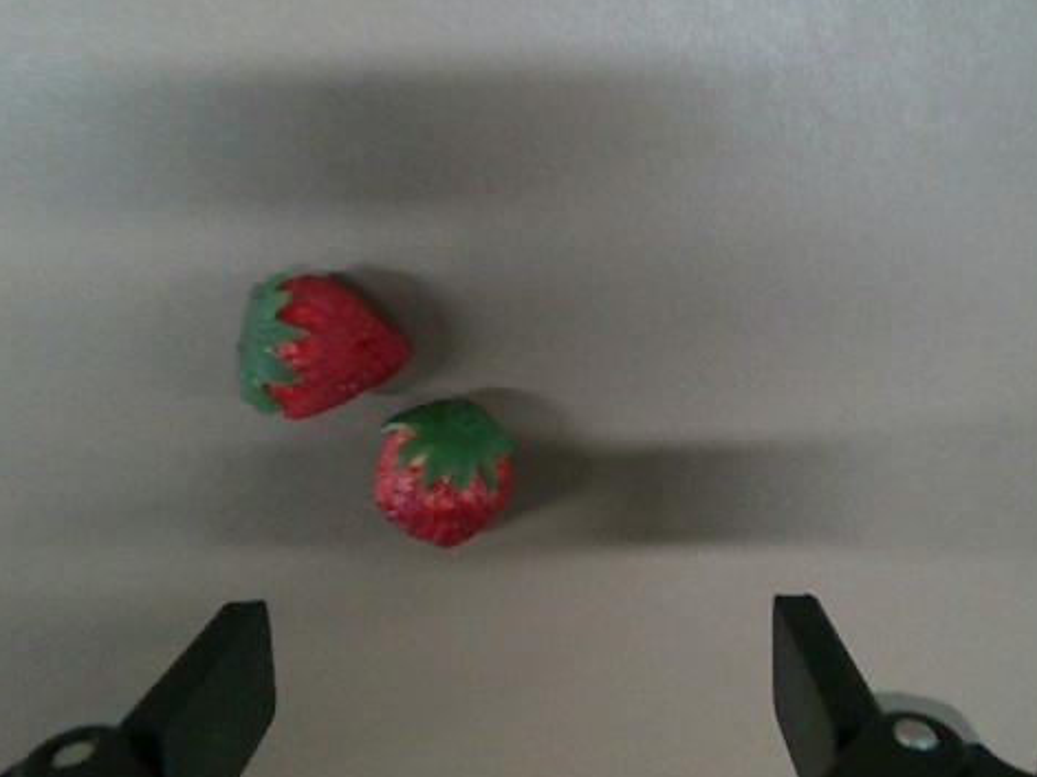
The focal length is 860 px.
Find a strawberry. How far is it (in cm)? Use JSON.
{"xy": [313, 348], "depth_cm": 17.8}
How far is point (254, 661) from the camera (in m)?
0.14
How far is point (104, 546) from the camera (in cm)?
22.0
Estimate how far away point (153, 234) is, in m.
0.20
